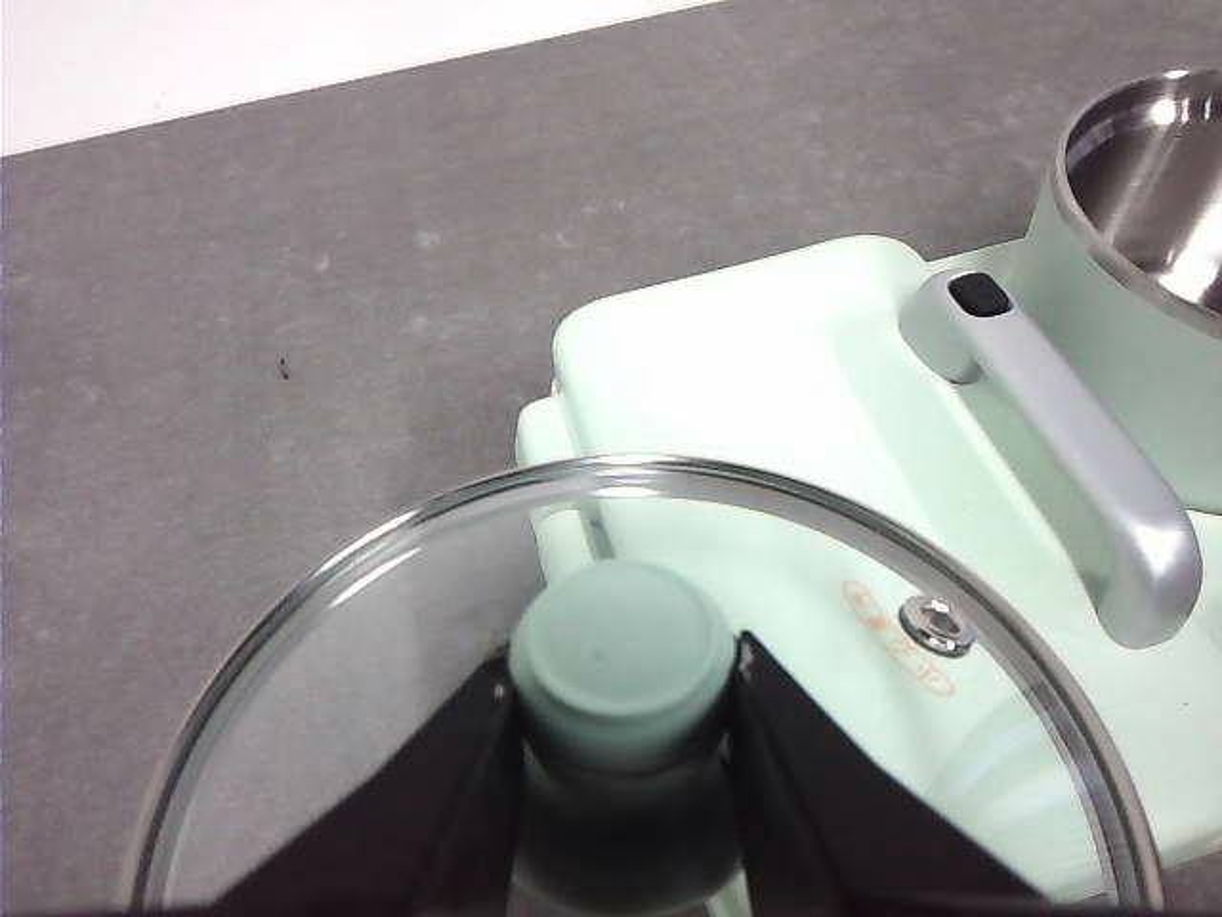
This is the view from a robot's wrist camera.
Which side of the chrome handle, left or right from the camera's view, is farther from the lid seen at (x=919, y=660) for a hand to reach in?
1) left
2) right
2
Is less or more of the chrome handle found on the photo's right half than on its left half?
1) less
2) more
2
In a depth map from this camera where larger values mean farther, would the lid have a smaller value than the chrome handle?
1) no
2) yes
2
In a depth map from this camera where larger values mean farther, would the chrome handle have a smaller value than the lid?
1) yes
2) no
2
